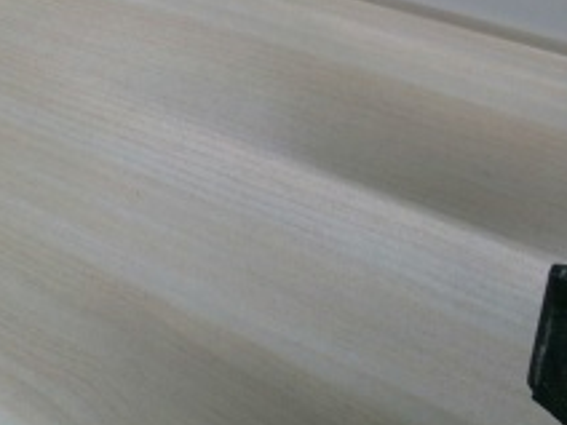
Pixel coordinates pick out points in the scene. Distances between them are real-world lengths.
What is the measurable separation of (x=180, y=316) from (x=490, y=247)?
0.08 metres

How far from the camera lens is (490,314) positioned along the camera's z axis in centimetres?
13.9

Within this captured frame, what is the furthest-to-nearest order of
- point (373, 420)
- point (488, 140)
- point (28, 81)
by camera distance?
point (28, 81) → point (488, 140) → point (373, 420)

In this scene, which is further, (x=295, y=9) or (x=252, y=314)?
(x=295, y=9)

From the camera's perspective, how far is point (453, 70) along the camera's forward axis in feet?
0.54

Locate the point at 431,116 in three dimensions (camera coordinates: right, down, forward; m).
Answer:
(0.038, -0.025, 0.160)

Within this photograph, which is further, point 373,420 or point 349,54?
point 349,54

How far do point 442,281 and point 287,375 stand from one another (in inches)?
1.67

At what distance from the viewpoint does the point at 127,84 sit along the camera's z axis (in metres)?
0.17

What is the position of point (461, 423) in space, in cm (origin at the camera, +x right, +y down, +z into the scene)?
(3.8, 4.6, 13.0)

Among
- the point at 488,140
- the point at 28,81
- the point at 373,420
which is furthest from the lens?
the point at 28,81

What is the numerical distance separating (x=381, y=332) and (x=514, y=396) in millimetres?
30

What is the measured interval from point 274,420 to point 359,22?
11.2cm

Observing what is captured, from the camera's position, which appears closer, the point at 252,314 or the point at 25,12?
the point at 252,314

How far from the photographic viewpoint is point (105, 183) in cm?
16.1

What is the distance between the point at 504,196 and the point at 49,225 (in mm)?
119

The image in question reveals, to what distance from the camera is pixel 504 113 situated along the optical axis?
15.8 centimetres

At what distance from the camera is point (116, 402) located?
0.449ft

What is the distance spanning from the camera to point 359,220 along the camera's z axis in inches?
5.92

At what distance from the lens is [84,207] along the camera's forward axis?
0.519 ft

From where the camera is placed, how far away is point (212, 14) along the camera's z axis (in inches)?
7.08

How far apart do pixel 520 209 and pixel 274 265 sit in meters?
0.06

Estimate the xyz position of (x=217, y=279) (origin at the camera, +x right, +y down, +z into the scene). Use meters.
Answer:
(-0.017, 0.017, 0.147)
